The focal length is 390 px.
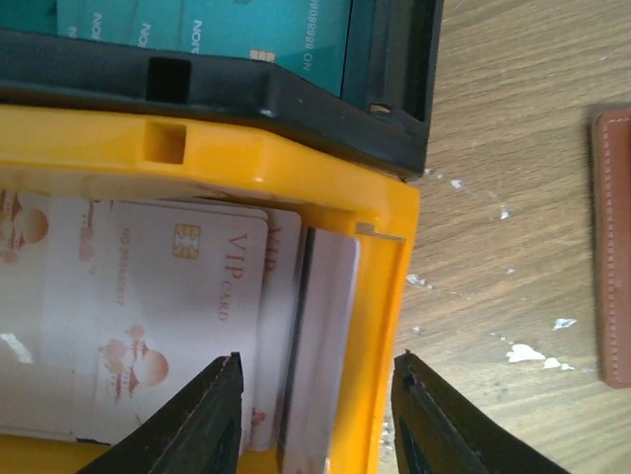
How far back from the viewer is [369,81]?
0.315ft

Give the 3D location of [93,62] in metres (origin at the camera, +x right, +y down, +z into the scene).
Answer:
(-0.036, -0.029, 0.062)

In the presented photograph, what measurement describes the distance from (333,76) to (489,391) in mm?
131

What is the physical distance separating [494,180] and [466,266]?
33 mm

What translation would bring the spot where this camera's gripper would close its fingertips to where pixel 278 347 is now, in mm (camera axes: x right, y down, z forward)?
(-12, 1, 32)

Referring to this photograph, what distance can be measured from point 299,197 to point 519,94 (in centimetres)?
11.2

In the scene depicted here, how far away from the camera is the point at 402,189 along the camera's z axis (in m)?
0.102

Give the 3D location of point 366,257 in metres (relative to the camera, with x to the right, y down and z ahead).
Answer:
(0.014, 0.004, 0.101)

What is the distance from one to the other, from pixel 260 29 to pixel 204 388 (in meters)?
0.112

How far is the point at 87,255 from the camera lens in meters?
0.131

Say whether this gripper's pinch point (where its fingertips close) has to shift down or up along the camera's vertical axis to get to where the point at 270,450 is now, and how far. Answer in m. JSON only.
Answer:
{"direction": "down", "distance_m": 0.039}

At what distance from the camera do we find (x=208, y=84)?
0.062m

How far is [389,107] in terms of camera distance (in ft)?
0.320

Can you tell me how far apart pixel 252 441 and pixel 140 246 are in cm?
7.7

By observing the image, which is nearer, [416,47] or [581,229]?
[416,47]

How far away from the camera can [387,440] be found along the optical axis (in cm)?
14.9

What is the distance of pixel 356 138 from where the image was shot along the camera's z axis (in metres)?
0.083

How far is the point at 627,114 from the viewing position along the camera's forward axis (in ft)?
0.452

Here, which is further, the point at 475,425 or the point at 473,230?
the point at 473,230

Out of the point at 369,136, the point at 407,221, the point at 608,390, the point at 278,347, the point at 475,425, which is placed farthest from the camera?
the point at 608,390

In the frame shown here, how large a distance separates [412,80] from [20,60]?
8.7 centimetres

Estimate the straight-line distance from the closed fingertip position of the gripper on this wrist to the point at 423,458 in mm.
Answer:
29

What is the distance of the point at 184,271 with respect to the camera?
0.128 metres

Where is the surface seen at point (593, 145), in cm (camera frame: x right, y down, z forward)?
(10.4, -3.6, 14.3)

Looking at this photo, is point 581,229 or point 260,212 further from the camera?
point 581,229

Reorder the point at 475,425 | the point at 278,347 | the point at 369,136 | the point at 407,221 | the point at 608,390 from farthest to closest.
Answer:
the point at 608,390
the point at 278,347
the point at 407,221
the point at 369,136
the point at 475,425

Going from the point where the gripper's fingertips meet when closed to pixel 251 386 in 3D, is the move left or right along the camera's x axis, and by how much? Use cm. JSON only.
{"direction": "left", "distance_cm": 2.2}
